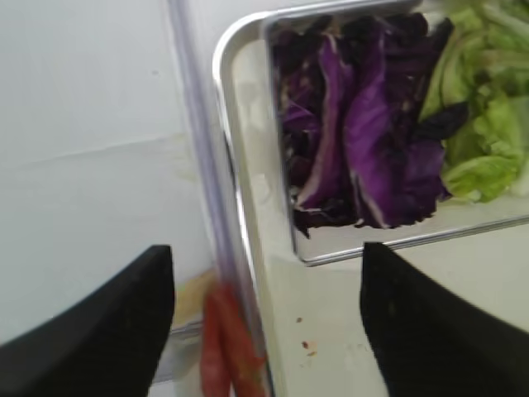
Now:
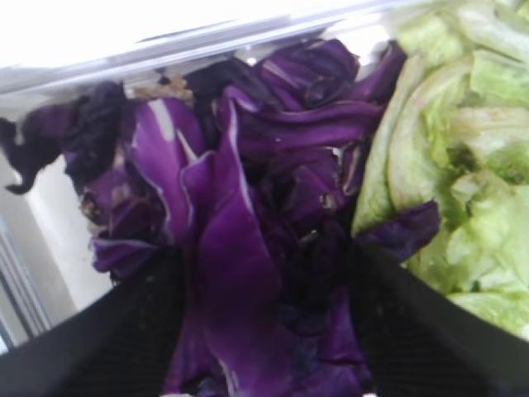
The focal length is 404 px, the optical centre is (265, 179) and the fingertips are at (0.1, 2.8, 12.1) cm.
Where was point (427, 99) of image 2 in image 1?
[464, 47]
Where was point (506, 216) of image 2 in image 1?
[505, 110]
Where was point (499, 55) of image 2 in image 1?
[502, 27]
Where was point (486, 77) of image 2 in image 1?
[496, 37]
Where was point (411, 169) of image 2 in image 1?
[454, 85]
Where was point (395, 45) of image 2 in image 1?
[448, 20]
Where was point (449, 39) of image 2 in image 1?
[476, 19]
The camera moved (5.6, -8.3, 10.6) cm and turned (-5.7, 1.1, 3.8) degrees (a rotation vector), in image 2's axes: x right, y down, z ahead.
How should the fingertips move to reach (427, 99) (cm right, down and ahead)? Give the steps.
Same point in image 1: (464, 47)
Lens distortion: small
Without the rotation = (464, 47) rotated by (5.7, -1.1, -3.8) degrees = (451, -11)
Parallax in y = -11 − 99 = -110 px
Pixels from centre = -11 − 179 = -190 px
Depth = (focal length × move down − pixels from centre × move ahead) ÷ parallax = (404 × (-8.3) − (-190) × 10.6) ÷ (-110) = (-3353.2 − (-2014)) ÷ (-110) = -1339.2 ÷ (-110) = 12.2 cm
Right of the camera = (x − centre x) × depth ÷ focal length = (427 − 265) × 12.2 ÷ 404 = 4.9 cm
Down from the camera = (y − centre y) × depth ÷ focal length = (99 − 179) × 12.2 ÷ 404 = -2.4 cm
Offset = (right, down, depth) − fingertips = (4.9, -2.4, 12.2) − (0.1, 2.8, 12.1) = (4.8, -5.2, 0.1) cm
Between the fingers? no
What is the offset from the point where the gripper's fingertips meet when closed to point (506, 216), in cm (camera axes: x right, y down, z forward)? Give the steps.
Same point in image 1: (505, 110)
Lens distortion: small
Without the rotation = (505, 110) rotated by (5.7, -1.1, -3.8) degrees = (494, 53)
Parallax in y = 53 − 216 = -163 px
Pixels from centre = 53 − 179 = -126 px
Depth = (focal length × move down − pixels from centre × move ahead) ÷ parallax = (404 × (-8.3) − (-126) × 10.6) ÷ (-163) = (-3353.2 − (-1335.6)) ÷ (-163) = -2017.6 ÷ (-163) = 12.4 cm
Right of the camera = (x − centre x) × depth ÷ focal length = (506 − 265) × 12.4 ÷ 404 = 7.4 cm
Down from the camera = (y − centre y) × depth ÷ focal length = (216 − 179) × 12.4 ÷ 404 = 1.1 cm
Offset = (right, down, depth) − fingertips = (7.4, 1.1, 12.4) − (0.1, 2.8, 12.1) = (7.3, -1.7, 0.3) cm
Between the fingers? no
